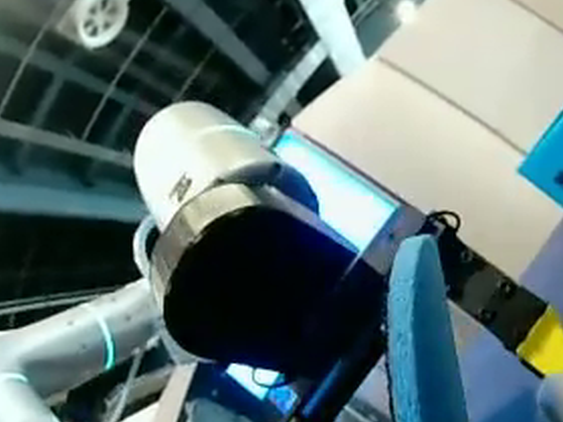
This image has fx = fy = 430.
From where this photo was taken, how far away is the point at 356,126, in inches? 80.7
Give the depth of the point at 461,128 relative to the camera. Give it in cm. 200.8
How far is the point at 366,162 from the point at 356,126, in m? 0.216
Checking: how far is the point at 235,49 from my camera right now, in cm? 523.9
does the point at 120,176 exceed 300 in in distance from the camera no
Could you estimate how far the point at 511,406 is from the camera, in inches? 14.2
